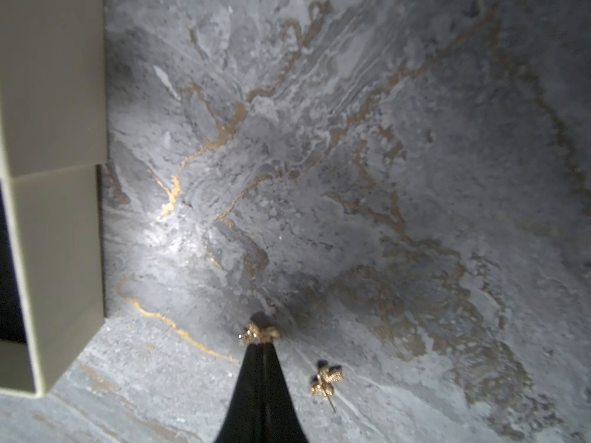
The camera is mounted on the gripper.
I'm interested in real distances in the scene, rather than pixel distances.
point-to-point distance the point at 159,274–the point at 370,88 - 0.10 meters.
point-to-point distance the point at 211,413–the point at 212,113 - 0.12 meters.
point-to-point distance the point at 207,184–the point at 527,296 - 0.13 meters.
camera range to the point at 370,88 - 0.08 meters.
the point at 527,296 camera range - 0.11 meters.
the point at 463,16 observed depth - 0.08 meters.
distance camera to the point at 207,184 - 0.08 meters.
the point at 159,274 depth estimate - 0.09 meters.
